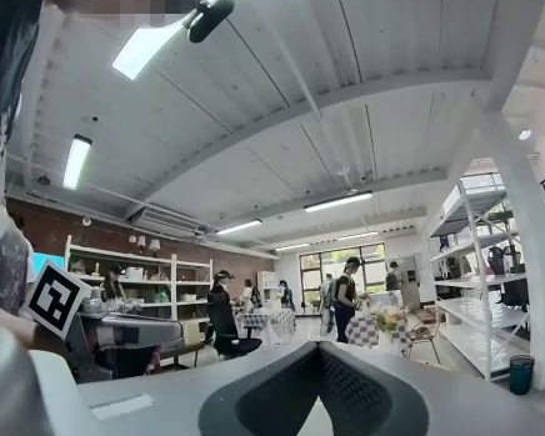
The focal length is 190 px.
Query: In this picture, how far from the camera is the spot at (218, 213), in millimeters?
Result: 4150mm
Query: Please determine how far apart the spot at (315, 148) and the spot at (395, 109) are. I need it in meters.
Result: 1.059m
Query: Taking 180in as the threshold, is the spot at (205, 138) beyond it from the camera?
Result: no
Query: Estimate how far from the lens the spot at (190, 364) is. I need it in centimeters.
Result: 253.1cm
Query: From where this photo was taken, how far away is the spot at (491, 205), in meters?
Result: 1.242m
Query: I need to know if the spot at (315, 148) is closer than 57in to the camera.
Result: no
